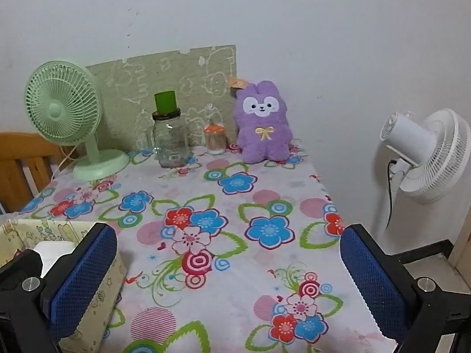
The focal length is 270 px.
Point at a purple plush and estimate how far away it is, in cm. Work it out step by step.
Location: (265, 136)
Opposite edges: (237, 124), (286, 119)
Size in pixels = √((286 - 237)² + (124 - 119)²) = 49 px
Actual size ≈ 12.3 cm
Depth = focal length · actual size / size in pixels = 270 · 12.3 / 49 = 67.8 cm
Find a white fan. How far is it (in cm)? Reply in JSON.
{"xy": [433, 150], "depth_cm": 57.5}
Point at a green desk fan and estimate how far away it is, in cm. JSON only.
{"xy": [62, 96], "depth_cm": 52.1}
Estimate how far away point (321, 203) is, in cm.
47.9
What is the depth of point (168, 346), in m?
0.243
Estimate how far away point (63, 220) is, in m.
0.487
